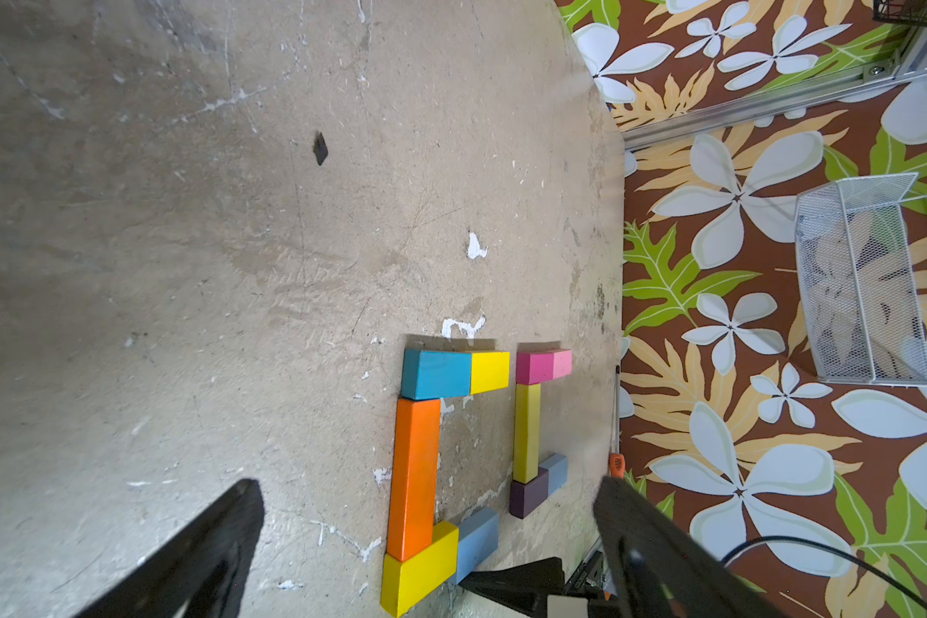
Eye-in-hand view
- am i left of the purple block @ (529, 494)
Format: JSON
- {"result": true}
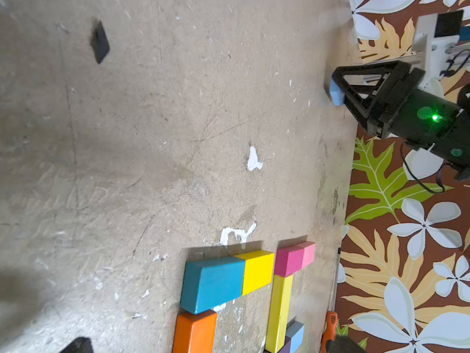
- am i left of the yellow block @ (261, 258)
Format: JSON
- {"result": true}
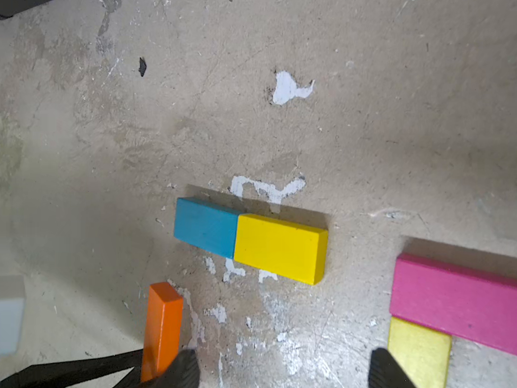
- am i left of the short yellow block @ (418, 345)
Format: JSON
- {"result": true}
